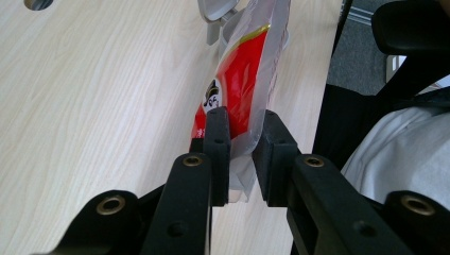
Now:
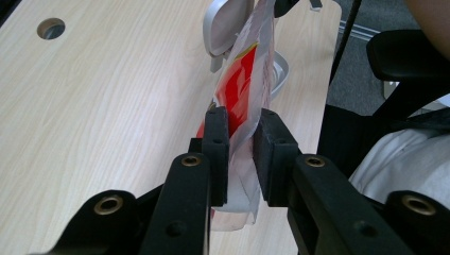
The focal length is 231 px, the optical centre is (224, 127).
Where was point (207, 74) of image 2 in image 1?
[204, 47]
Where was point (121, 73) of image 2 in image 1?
[113, 46]
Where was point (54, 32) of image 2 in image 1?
[44, 2]
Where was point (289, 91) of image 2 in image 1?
[289, 66]
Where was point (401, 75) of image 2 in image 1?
[408, 48]
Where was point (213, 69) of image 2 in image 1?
[210, 40]
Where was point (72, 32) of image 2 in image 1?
[62, 3]
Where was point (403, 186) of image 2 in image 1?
[408, 161]
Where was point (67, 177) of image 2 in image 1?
[57, 152]
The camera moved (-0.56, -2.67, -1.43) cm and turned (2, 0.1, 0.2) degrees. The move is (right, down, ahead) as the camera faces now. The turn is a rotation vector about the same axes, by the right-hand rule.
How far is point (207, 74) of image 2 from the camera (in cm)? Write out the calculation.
Match in image 1: (204, 47)
Lens distortion: small
Without the rotation = (204, 47) rotated by (-2, -0.1, -0.2) degrees = (204, 56)
Disparity in y = 56 − 74 = -18 px
Pixels from centre = 56 − 127 = -71 px
Depth = (focal length × move down − pixels from centre × move ahead) / disparity = (231 × (-2.67) − (-71) × (-1.43)) / (-18) = (-616.77 − 101.53) / (-18) = -718.3 / (-18) = 39.9 cm
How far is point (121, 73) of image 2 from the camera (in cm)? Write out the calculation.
Match in image 1: (113, 46)
Lens distortion: small
Without the rotation = (113, 46) rotated by (-2, -0.1, -0.2) degrees = (114, 55)
Disparity in y = 55 − 73 = -18 px
Pixels from centre = 55 − 127 = -72 px
Depth = (focal length × move down − pixels from centre × move ahead) / disparity = (231 × (-2.67) − (-72) × (-1.43)) / (-18) = (-616.77 − 102.96) / (-18) = -719.73 / (-18) = 40.0 cm
